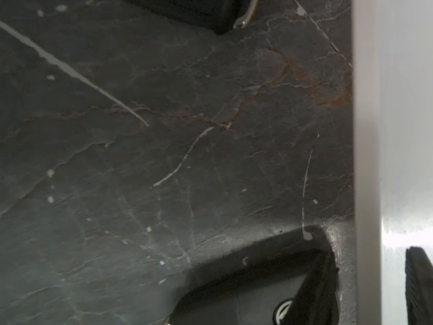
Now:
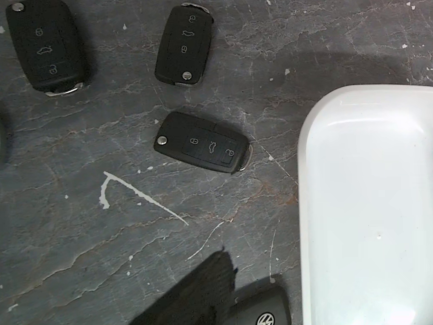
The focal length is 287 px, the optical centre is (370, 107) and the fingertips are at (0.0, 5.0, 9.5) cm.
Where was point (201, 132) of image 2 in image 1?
out of view
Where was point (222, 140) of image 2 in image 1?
out of view
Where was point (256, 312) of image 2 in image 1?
[274, 296]
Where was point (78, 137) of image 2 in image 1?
out of view
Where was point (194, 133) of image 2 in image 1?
out of view
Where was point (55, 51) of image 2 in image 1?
out of view
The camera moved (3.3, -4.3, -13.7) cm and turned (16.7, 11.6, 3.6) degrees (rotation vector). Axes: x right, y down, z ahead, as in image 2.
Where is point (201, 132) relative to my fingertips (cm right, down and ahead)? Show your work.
In image 1: out of view, so can't triangulate
Depth ≈ 22.8 cm
Right of the camera = (x − centre x) × depth ÷ focal length = (201 − 370) × 22.8 ÷ 287 = -13.4 cm
Down from the camera = (y − centre y) × depth ÷ focal length = (132 − 107) × 22.8 ÷ 287 = 2.0 cm
From the fingertips = (right, down, depth) − fingertips = (-13.4, 2.0, 22.8) − (0.0, 5.0, 9.5) = (-13.4, -3.0, 13.3) cm
Between the fingers? no
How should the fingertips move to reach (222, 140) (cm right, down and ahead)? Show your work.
In image 1: out of view, so can't triangulate
Depth ≈ 23.2 cm
Right of the camera ≈ -12.0 cm
Down from the camera ≈ 2.5 cm
From the fingertips = (right, down, depth) − fingertips = (-12.0, 2.5, 23.2) − (0.0, 5.0, 9.5) = (-12.0, -2.5, 13.7) cm
Between the fingers? no
